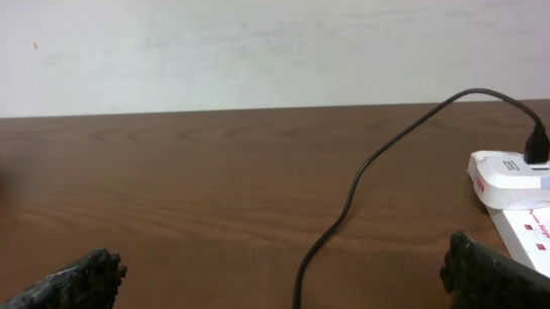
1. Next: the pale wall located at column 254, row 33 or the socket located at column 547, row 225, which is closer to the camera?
The socket
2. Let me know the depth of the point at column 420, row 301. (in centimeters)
~26.2 centimeters
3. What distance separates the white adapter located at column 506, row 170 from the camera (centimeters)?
~29.5 centimeters
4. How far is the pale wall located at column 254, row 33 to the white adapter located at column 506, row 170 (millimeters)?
~432 millimeters
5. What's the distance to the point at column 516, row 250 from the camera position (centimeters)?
~27.6 centimeters
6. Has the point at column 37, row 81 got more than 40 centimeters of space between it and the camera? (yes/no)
Yes
